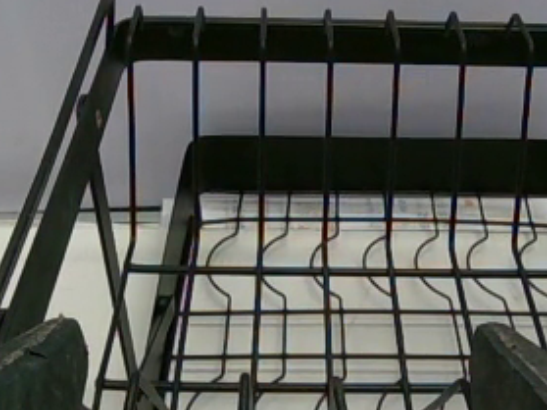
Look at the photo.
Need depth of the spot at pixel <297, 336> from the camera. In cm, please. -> 47.2 cm.
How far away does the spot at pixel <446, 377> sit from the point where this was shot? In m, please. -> 0.451 m.
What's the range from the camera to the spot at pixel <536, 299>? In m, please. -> 0.497 m.
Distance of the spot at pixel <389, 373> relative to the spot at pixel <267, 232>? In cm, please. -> 14.0 cm.
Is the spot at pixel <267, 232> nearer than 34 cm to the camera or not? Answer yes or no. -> No.
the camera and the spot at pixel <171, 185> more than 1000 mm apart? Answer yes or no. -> No.
